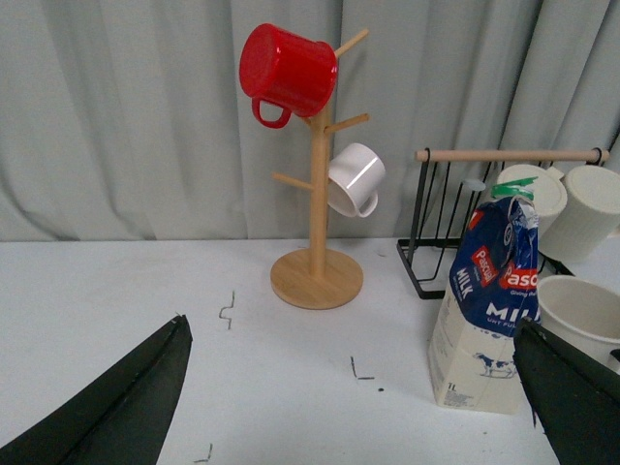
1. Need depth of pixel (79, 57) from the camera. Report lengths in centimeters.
about 44.1 cm
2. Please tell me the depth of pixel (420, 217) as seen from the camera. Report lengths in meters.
about 0.579 m
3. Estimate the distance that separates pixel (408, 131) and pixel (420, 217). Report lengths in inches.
about 5.3 in
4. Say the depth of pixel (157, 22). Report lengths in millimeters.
about 417 mm
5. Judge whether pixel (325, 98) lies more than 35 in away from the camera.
no
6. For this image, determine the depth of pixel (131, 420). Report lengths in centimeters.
about 7.3 cm
